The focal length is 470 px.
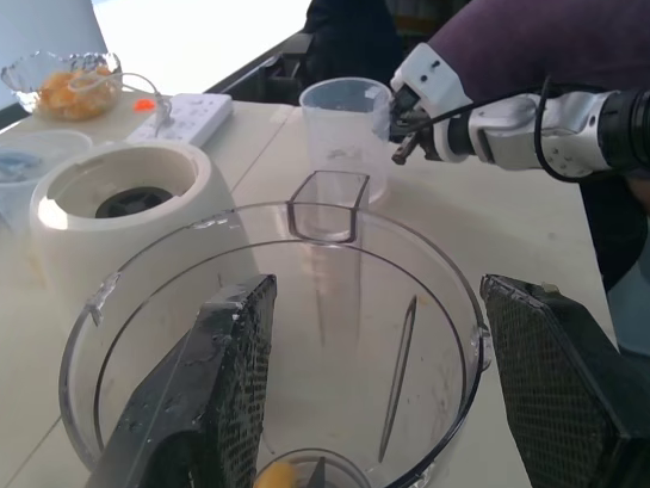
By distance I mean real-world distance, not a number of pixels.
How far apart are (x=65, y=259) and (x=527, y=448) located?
9.64 inches

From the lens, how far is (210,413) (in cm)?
5.9

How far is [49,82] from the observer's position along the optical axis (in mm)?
666

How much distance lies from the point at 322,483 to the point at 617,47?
648mm

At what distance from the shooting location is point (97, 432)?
129 mm

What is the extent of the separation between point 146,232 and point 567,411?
226mm

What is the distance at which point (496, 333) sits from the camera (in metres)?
0.094

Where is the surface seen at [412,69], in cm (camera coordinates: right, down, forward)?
(8.1, -16.2, 43.8)

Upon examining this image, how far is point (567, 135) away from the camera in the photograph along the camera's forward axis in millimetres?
353

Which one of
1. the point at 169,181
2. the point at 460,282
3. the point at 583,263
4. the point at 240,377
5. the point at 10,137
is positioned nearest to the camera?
the point at 240,377

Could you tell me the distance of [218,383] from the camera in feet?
0.203

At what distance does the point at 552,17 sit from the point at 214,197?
574 millimetres

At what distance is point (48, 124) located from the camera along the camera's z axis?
67.4 cm

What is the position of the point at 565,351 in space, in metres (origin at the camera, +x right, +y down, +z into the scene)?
(0.034, 0.015, 0.065)

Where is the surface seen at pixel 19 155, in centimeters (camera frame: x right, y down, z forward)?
(-26.9, -7.8, 41.6)

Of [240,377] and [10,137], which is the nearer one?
[240,377]

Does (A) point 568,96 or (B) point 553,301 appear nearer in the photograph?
(B) point 553,301

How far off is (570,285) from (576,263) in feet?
0.119

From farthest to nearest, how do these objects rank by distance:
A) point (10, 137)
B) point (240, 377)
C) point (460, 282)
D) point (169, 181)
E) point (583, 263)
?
point (10, 137) → point (583, 263) → point (169, 181) → point (460, 282) → point (240, 377)

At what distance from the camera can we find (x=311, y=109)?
453 millimetres

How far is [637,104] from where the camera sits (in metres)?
0.317

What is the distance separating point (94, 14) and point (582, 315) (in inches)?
45.22

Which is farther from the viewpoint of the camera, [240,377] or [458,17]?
[458,17]
